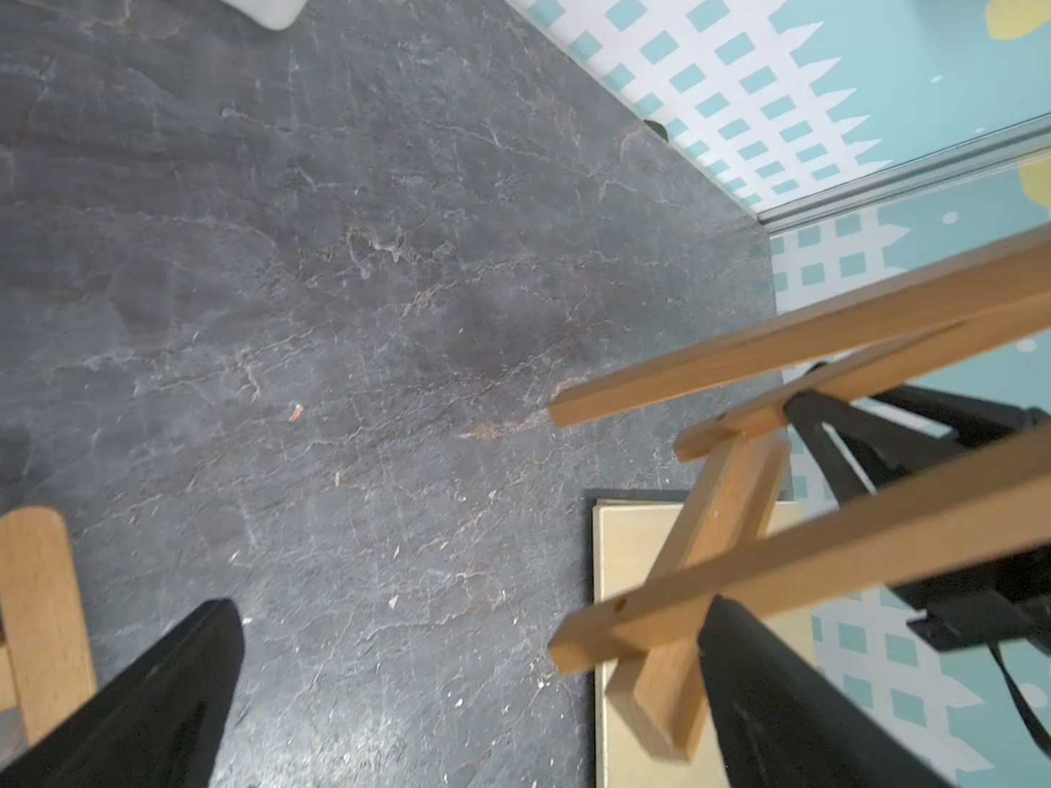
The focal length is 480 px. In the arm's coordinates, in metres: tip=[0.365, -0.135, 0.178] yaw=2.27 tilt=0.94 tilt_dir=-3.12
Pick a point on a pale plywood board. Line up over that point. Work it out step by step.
Pale plywood board: pixel (628, 525)
Where the gripper would land: (233, 540)
Error right in the image: about 0.299 m
Error up in the image: about -0.015 m (measured in the arm's xy plane; from this camera angle, the point appears above the landing spot)
Image right, in the arm's axes = (cos(yaw), sin(yaw)) = (cos(2.27), sin(2.27)) = (-0.644, 0.765)
Image up, in the arm's axes = (-sin(yaw), cos(yaw)) = (-0.765, -0.644)
Move = error right * image right + error up * image up = 0.299 * (-0.644, 0.765) + (-0.015) * (-0.765, -0.644) = (-0.181, 0.238) m
Target = tip + move = (0.365, -0.135) + (-0.181, 0.238) = (0.184, 0.103) m
Length of the move = sqrt((-0.181)^2 + 0.238^2) = 0.299 m
Lined up to begin with (within 0.02 m)? 0.299 >= 0.02, so no
